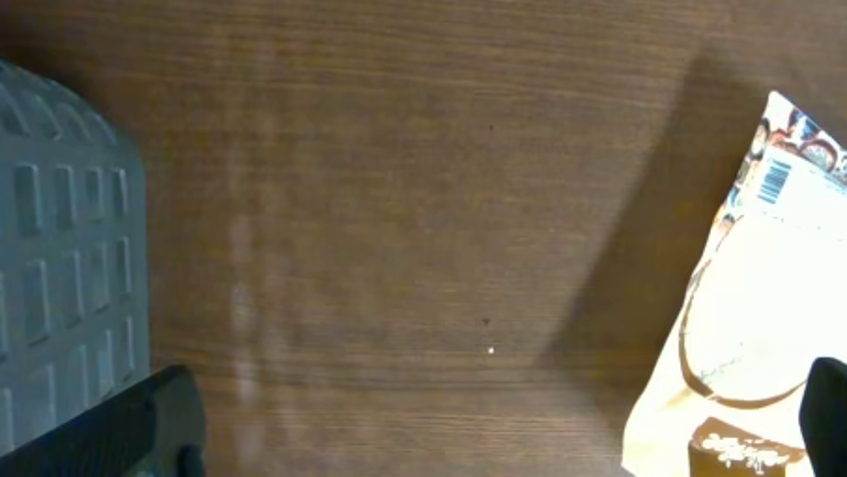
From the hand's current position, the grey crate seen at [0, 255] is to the left.
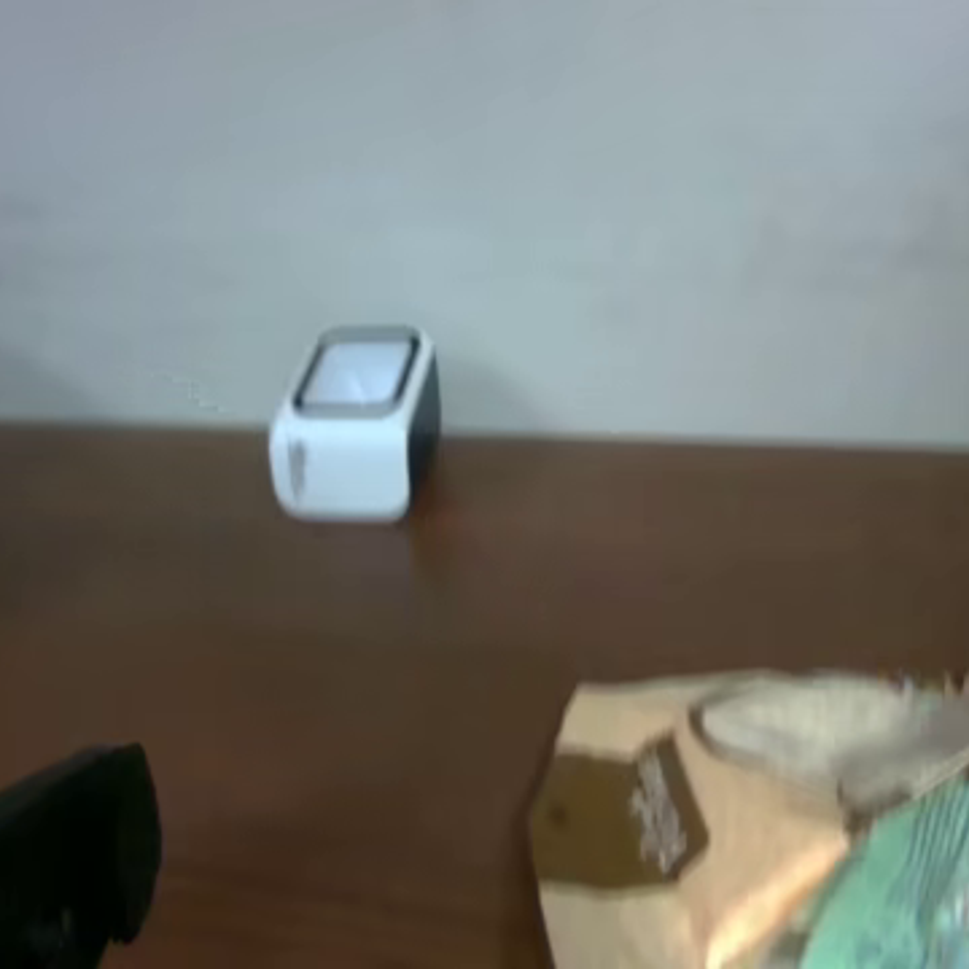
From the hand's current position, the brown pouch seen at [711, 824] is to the right.
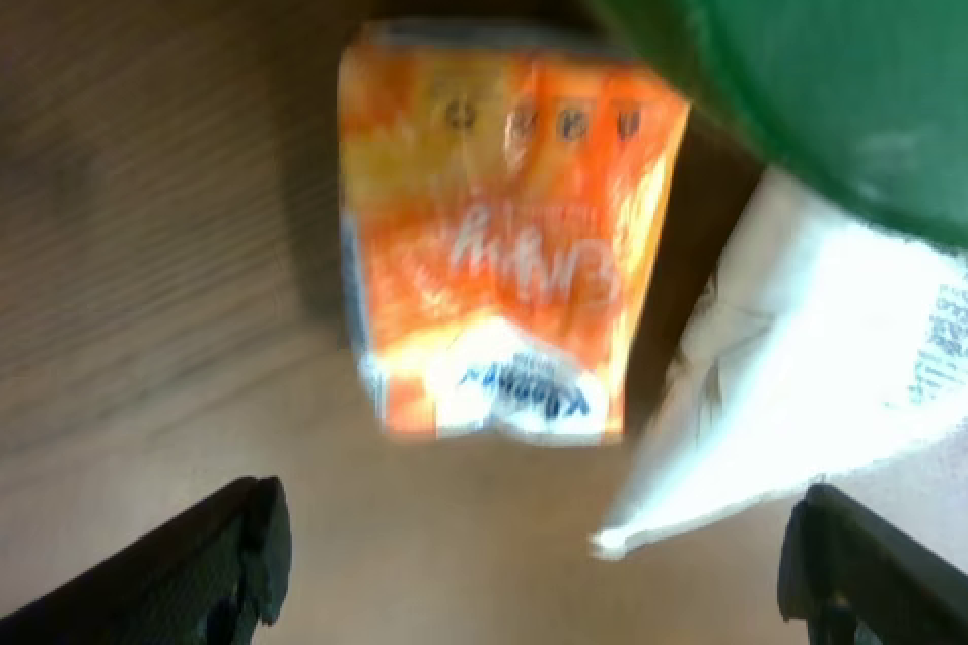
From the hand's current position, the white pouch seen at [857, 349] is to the right.
